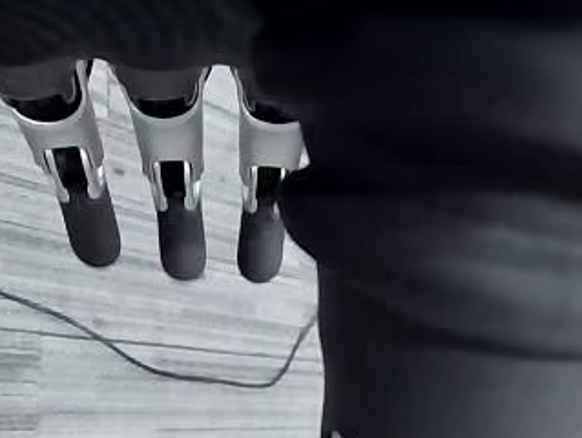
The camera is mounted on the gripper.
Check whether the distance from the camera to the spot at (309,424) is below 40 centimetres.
no
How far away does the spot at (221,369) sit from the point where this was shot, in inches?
30.8
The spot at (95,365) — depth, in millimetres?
660
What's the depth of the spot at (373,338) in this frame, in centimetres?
6.5
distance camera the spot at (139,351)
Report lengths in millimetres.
707
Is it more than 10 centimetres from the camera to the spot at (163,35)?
no
